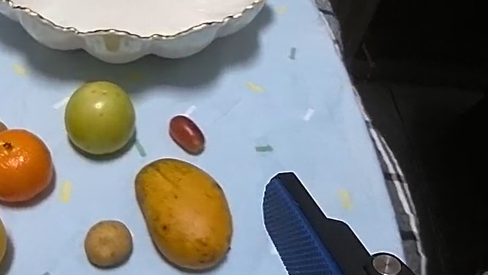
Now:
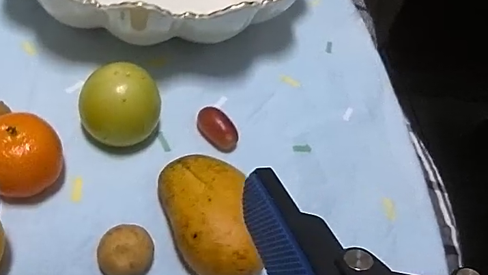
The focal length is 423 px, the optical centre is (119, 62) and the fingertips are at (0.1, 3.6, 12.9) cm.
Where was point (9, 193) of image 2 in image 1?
[9, 199]
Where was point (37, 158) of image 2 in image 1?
[30, 167]
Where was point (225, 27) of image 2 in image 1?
[191, 44]
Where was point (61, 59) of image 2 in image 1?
[48, 78]
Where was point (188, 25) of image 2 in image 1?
[157, 45]
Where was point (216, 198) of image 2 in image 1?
[182, 194]
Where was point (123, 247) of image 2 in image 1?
[105, 239]
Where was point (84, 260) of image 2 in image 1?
[74, 251]
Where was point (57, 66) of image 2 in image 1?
[45, 85]
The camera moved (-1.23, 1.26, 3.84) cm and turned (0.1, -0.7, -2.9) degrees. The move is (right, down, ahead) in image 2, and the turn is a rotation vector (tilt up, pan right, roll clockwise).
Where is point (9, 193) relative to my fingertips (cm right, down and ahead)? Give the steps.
In image 1: (9, 199)
Lens distortion: too large to triangulate
Estimated depth ≈ 20.8 cm
Right of the camera ≈ -5.8 cm
Down from the camera ≈ 6.8 cm
From the fingertips = (right, down, depth) - fingertips = (-5.8, 6.8, 20.8) - (0.1, 3.6, 12.9) = (-5.9, 3.2, 7.9) cm
Is that point where the fingertips would close? no
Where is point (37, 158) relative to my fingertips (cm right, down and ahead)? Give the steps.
In image 1: (30, 167)
Lens distortion: small
Without the rotation = (30, 167) rotated by (-0.1, 0.7, 2.9) degrees = (30, 163)
Parallax in x = 30 - 37 = -7 px, too small to triangulate
Estimated depth ≈ 20.6 cm
Right of the camera ≈ -4.1 cm
Down from the camera ≈ 4.8 cm
From the fingertips = (right, down, depth) - fingertips = (-4.1, 4.8, 20.6) - (0.1, 3.6, 12.9) = (-4.2, 1.2, 7.7) cm
Is that point where the fingertips would close? no
